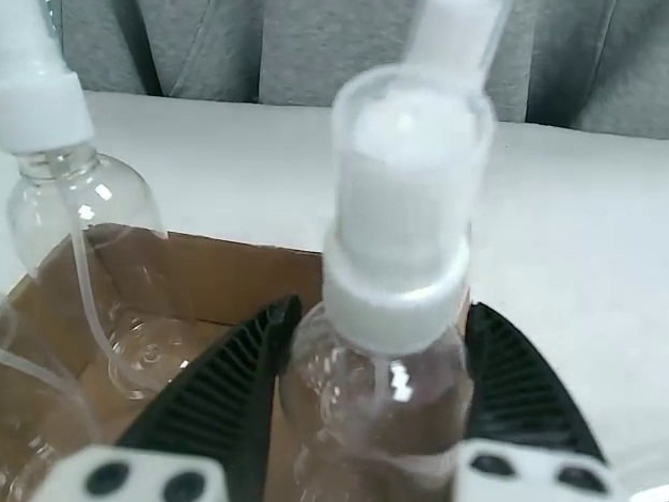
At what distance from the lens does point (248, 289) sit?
8.93 inches

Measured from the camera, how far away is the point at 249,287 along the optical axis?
226 millimetres

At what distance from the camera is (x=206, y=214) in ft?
1.036

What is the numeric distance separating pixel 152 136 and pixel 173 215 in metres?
0.097

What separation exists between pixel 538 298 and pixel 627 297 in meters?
0.050

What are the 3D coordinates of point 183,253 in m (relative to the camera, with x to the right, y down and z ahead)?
(-0.068, 0.001, 0.218)

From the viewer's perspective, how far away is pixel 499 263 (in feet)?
0.913

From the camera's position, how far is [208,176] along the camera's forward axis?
0.343m

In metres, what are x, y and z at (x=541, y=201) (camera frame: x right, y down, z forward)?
(0.137, -0.033, 0.319)

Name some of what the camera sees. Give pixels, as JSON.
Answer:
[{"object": "capped bottle", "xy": [383, 411]}]

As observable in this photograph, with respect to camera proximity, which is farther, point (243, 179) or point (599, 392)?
point (243, 179)

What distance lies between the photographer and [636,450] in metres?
0.204

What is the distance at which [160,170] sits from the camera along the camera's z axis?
34.9 centimetres

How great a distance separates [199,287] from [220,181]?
0.128m

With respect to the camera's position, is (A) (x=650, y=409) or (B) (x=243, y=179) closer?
(A) (x=650, y=409)

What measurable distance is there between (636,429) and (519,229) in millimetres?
129

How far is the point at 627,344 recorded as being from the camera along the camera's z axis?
0.787 feet
